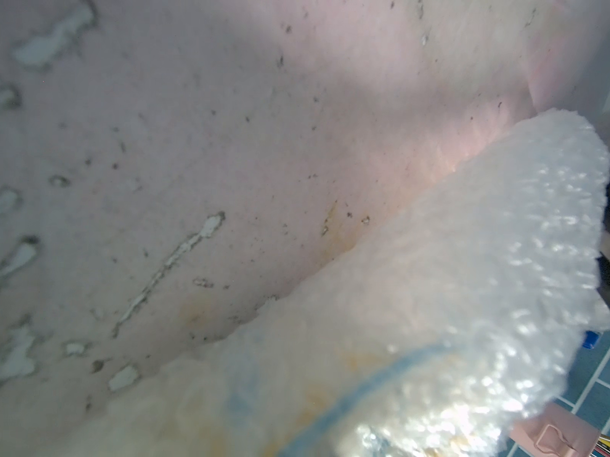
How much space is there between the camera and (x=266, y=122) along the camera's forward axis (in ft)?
0.240

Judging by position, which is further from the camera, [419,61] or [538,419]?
[538,419]

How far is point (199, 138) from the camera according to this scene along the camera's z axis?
0.064 metres

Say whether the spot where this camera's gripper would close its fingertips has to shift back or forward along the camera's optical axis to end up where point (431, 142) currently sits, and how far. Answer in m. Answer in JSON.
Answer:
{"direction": "forward", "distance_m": 0.026}

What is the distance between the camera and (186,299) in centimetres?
7.4

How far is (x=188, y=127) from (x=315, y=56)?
41 mm

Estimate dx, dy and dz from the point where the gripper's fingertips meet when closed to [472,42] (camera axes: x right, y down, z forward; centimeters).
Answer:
(7.5, -12.7, 2.3)

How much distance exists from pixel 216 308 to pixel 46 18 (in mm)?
71

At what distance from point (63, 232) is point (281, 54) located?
0.218 ft

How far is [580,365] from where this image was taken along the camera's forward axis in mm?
535

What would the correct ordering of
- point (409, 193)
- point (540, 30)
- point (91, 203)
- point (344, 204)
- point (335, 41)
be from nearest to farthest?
point (91, 203), point (335, 41), point (344, 204), point (409, 193), point (540, 30)

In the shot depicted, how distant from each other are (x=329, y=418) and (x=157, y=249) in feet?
0.203

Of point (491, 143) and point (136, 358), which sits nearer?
point (136, 358)

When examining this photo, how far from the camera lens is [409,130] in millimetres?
108

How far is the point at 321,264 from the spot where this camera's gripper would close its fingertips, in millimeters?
44

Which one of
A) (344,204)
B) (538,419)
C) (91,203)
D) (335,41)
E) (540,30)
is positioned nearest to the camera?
(91,203)

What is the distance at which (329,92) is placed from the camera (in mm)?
82

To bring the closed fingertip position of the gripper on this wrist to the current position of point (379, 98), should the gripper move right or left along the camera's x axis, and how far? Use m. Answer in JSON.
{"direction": "right", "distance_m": 0.032}

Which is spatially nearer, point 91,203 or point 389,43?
point 91,203

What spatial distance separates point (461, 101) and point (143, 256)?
139mm

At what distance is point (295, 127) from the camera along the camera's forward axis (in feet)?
0.258

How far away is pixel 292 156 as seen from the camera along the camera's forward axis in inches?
3.19

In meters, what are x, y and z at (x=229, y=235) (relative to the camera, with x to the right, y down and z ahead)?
(-0.023, 0.002, 0.076)

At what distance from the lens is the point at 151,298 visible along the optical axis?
0.068 m

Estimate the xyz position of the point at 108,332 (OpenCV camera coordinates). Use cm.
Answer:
(-5.2, 2.6, 6.4)

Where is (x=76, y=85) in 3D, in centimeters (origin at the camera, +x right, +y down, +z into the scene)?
(-4.5, -2.6, 4.9)

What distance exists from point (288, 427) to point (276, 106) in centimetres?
8.1
